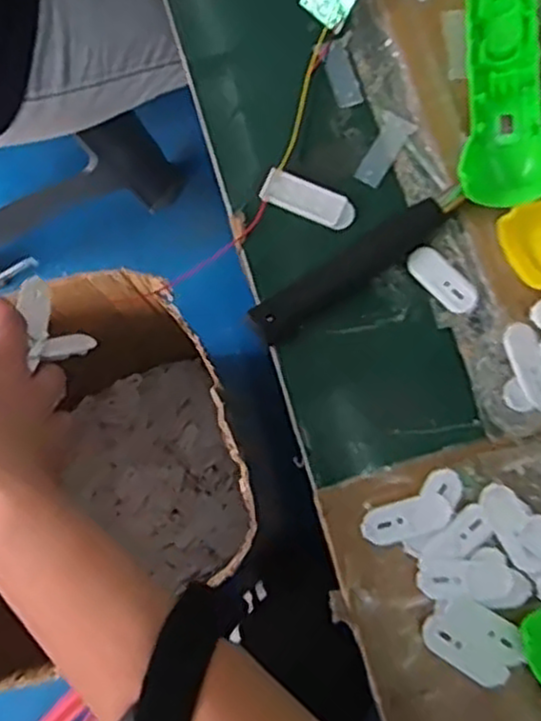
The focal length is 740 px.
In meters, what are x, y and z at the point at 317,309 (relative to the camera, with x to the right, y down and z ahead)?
(0.029, -0.032, 0.445)

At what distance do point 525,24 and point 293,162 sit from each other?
6.54 inches

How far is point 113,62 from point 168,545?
2.338ft

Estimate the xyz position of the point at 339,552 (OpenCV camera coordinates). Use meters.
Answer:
(0.039, 0.106, 0.423)

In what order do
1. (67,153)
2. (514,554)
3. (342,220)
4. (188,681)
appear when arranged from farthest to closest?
(67,153) > (342,220) > (514,554) > (188,681)

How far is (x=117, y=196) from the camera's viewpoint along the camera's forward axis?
3.997 ft

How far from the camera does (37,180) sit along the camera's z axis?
3.544ft

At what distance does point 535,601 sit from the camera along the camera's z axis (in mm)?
406

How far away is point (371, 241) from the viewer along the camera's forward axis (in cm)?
43.4

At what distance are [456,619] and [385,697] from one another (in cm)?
5.7

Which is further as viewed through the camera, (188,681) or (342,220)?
(342,220)

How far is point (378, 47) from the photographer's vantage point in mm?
471

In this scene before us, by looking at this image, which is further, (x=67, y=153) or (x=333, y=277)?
(x=67, y=153)

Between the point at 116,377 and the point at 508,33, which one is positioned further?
the point at 116,377

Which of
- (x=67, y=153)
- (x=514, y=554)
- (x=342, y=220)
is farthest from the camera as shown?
(x=67, y=153)

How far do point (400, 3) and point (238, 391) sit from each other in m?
0.653

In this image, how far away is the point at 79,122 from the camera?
76.5 centimetres

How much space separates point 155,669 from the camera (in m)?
0.282

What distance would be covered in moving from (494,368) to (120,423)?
2.677 ft

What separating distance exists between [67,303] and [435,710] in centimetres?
53.3

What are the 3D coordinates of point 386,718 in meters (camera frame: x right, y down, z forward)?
(0.062, 0.189, 0.410)

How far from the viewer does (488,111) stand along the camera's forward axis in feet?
1.396

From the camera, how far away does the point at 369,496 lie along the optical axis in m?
0.427
